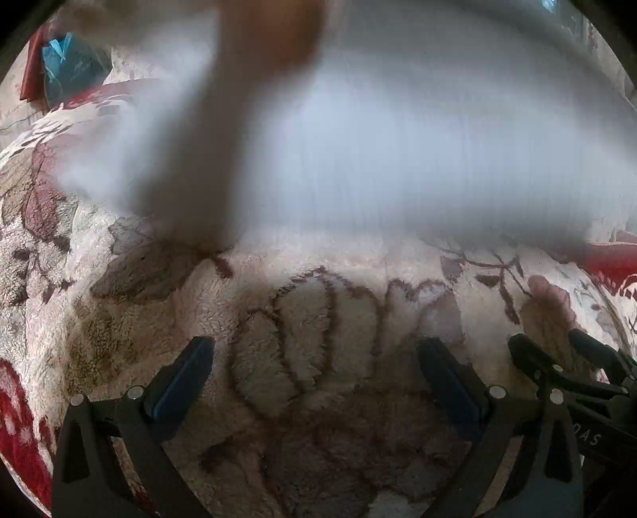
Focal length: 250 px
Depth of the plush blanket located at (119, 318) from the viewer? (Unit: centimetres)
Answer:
10.6 cm
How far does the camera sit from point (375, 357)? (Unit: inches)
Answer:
4.2 in
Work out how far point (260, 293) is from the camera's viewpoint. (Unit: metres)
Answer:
0.129 m
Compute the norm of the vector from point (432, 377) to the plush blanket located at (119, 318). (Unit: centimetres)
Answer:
16.6 cm
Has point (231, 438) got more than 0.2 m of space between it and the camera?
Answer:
no
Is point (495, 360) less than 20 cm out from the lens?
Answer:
yes
